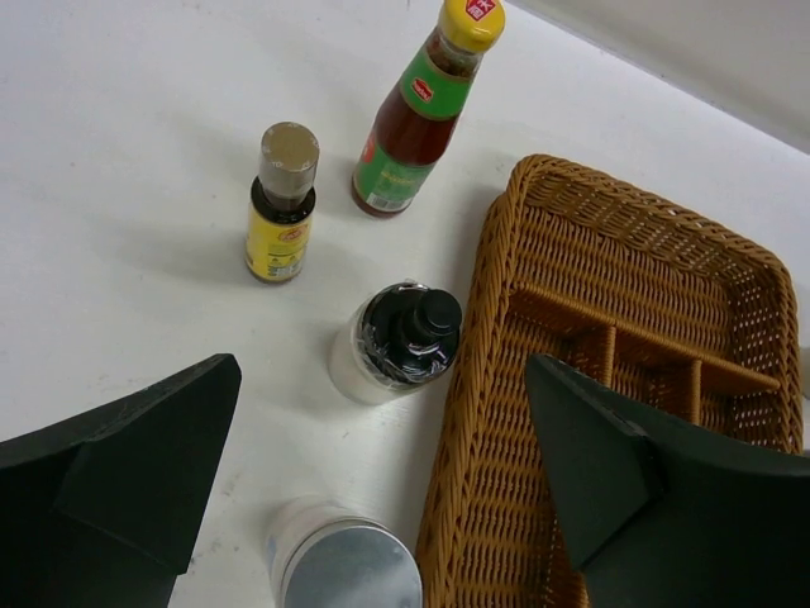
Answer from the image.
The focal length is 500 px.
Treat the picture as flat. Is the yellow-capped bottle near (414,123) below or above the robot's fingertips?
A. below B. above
B. above
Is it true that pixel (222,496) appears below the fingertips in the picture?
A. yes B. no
A. yes
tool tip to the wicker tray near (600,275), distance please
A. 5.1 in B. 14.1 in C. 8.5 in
B. 14.1 in
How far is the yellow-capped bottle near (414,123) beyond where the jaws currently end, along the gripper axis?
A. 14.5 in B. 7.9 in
B. 7.9 in
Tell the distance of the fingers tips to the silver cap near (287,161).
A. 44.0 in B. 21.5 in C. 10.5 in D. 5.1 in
D. 5.1 in
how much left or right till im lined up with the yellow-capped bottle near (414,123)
right: 0.6 in
